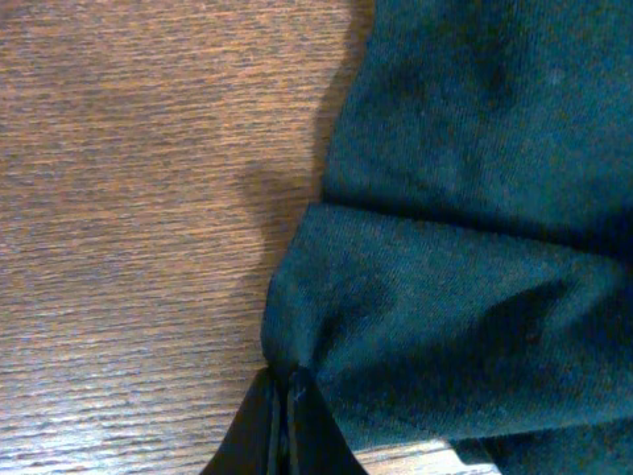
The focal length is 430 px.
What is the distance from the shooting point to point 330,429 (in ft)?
0.217

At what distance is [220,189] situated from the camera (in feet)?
0.335

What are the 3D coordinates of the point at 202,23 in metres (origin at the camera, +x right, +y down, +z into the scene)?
(-0.028, -0.052, 0.102)

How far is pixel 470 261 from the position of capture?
0.099m

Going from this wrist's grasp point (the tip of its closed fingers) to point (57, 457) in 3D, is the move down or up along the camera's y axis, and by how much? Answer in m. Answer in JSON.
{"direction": "down", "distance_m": 0.019}

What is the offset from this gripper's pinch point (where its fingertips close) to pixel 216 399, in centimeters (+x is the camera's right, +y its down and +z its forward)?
(-1.7, 0.5, 0.7)

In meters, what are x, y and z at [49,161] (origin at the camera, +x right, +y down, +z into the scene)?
(-0.065, -0.018, 0.099)

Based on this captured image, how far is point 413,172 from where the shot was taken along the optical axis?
100 mm

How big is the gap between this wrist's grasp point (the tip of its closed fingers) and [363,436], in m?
0.022

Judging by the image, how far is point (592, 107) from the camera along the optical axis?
0.098 m

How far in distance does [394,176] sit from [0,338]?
0.335 ft

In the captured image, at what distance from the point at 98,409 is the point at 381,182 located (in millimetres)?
87

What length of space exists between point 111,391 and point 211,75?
8.0 centimetres

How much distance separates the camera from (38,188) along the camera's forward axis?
0.099m

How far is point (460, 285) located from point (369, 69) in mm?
55

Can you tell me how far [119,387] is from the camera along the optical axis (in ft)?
0.328

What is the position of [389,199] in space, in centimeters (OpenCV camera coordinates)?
(1.7, -0.9, 10.2)

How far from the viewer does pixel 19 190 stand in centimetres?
9.8

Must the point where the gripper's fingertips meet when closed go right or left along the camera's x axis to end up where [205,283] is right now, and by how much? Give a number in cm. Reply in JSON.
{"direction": "left", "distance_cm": 2.0}

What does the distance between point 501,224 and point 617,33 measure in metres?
0.048

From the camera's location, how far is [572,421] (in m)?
0.095
